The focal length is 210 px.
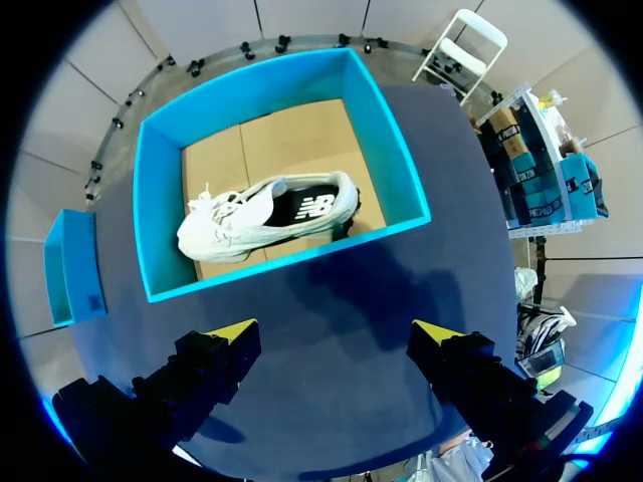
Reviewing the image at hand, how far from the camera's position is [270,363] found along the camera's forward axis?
33.6cm

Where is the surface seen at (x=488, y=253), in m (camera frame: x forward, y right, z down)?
(0.378, 0.336, 0.014)

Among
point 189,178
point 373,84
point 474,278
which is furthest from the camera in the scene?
point 474,278

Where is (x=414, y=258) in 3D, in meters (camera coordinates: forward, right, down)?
(0.362, 0.140, 0.021)

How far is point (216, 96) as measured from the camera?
23.8cm

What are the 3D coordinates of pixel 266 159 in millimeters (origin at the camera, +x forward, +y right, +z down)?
(342, -124, -157)

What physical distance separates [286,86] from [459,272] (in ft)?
1.559

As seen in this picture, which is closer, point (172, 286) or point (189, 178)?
point (172, 286)

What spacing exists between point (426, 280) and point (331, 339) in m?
0.203

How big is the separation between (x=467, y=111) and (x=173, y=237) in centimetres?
205.2

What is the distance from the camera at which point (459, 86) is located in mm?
1166

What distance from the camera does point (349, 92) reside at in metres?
0.305

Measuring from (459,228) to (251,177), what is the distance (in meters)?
0.407

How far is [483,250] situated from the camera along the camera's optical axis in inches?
14.85

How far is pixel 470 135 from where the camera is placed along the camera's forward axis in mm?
386

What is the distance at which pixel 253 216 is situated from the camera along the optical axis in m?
0.223

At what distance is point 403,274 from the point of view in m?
0.360

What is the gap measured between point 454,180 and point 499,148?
3.197ft

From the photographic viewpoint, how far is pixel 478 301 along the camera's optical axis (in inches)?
14.70

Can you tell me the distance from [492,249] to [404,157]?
0.332m

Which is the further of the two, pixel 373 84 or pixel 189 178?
pixel 189 178

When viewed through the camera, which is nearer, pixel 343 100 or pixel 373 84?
pixel 373 84

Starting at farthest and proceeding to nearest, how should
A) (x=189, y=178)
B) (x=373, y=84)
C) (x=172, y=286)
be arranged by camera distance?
(x=189, y=178)
(x=172, y=286)
(x=373, y=84)
